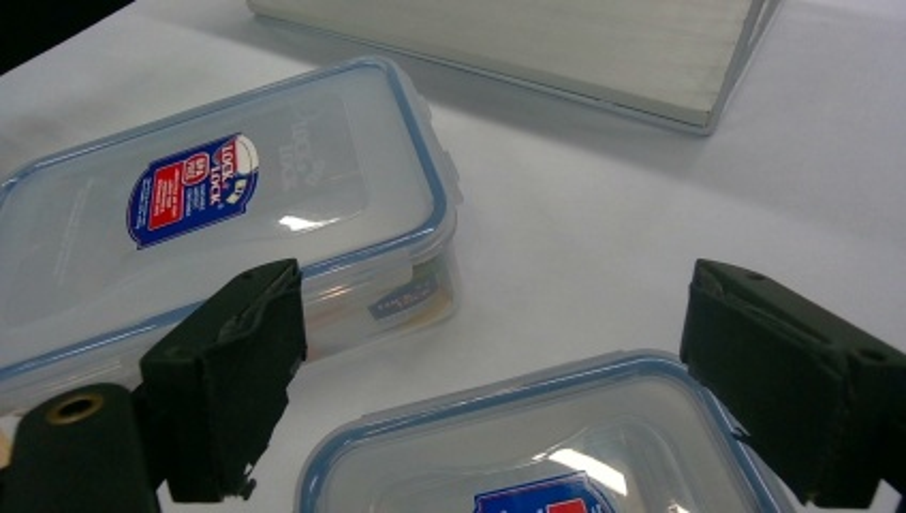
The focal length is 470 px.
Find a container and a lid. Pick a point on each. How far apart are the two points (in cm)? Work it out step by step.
Container: pixel (304, 172), depth ~ 18.2 cm
Lid: pixel (599, 434), depth ~ 17.8 cm
Difference in the image plane ~ 15.3 cm
Depth difference = 18.2 - 17.8 = 0.4 cm
Distance = sqrt(difference in the image plane**2 + depth difference**2) = sqrt(15.3**2 + 0.4**2) = 15.3 cm
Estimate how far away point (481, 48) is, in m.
0.32
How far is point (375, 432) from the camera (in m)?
0.19
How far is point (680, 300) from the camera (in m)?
0.20
